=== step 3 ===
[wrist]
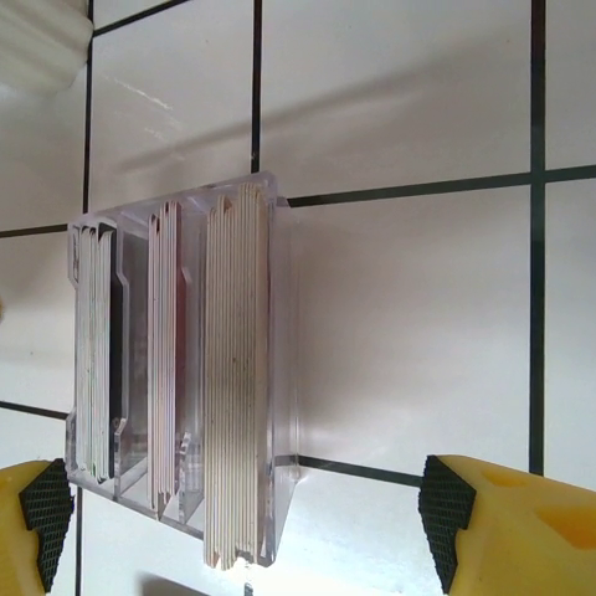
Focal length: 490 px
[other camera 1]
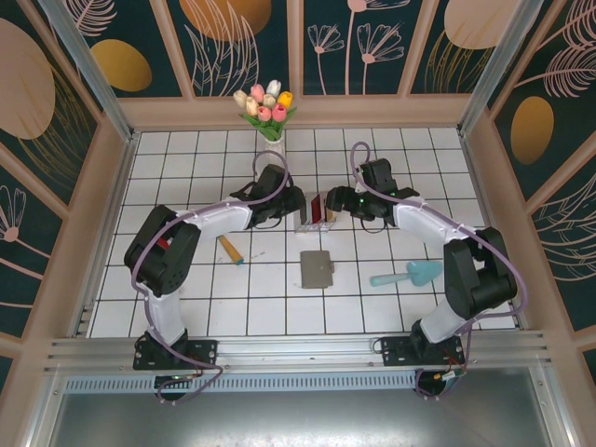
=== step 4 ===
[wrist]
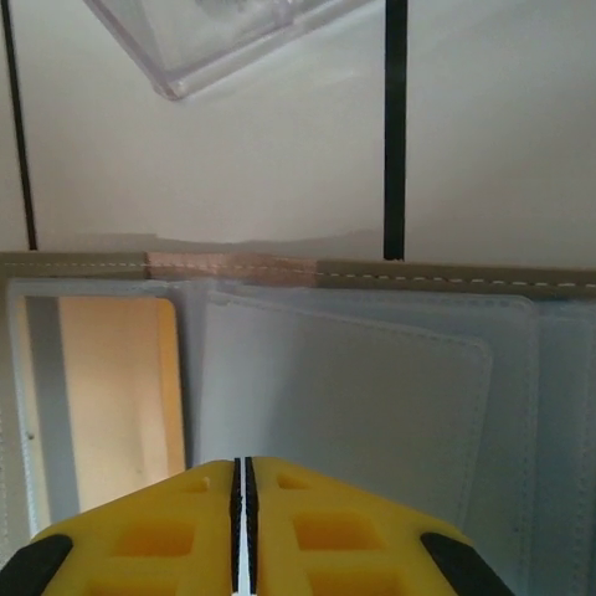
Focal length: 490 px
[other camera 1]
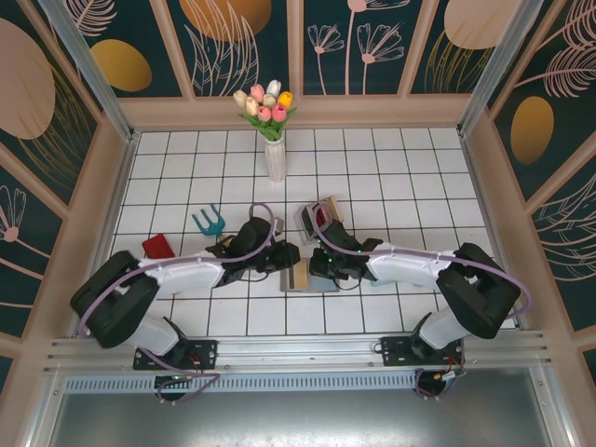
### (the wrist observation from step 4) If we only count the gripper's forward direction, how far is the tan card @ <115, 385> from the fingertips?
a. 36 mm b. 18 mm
a.

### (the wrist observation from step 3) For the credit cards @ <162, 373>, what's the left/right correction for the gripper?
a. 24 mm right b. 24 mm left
b.

